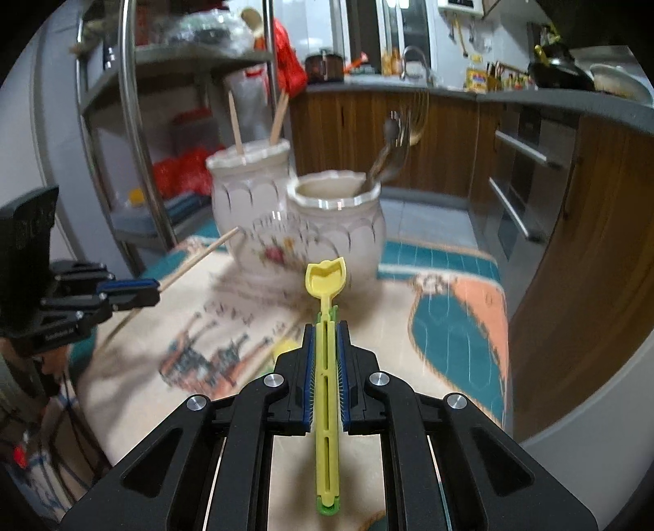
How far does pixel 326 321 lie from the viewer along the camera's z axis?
0.404 feet

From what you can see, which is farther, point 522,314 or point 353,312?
point 522,314

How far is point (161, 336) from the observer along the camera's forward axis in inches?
8.17

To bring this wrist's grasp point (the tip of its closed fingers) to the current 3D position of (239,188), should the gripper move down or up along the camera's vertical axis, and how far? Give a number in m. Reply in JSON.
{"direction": "up", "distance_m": 0.106}

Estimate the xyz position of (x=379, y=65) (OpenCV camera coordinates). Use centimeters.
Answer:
(42.1, -166.8, 152.2)

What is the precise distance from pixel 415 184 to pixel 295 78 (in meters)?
0.996

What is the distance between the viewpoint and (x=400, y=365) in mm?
178

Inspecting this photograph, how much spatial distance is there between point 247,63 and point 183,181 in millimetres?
459

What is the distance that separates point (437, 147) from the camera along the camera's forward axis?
4.238 ft

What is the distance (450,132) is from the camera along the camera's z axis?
1202 mm

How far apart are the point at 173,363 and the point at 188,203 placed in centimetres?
47.8

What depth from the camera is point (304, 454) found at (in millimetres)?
128

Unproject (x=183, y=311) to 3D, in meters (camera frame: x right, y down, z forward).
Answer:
(-0.154, 0.045, 0.235)

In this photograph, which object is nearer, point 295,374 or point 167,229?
point 295,374

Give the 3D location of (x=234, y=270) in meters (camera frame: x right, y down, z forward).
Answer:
(-0.111, 0.001, 0.286)

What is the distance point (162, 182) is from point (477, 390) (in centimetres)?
75.4

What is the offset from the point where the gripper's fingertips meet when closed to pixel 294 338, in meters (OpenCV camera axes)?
(-0.029, 0.022, 0.078)

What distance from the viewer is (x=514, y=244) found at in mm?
662

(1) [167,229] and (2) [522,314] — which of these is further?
(2) [522,314]

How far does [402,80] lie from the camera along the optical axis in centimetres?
137.7

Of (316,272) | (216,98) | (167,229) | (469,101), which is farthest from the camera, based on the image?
(469,101)

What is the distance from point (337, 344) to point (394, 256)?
0.197 metres

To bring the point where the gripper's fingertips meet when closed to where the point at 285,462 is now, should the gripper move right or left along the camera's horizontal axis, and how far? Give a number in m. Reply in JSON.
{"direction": "left", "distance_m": 0.028}

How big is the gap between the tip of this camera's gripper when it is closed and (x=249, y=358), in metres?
0.097

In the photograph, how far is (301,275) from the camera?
0.241 m

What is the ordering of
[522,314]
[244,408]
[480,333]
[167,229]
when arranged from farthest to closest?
1. [522,314]
2. [167,229]
3. [480,333]
4. [244,408]

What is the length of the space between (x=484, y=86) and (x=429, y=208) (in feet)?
3.295
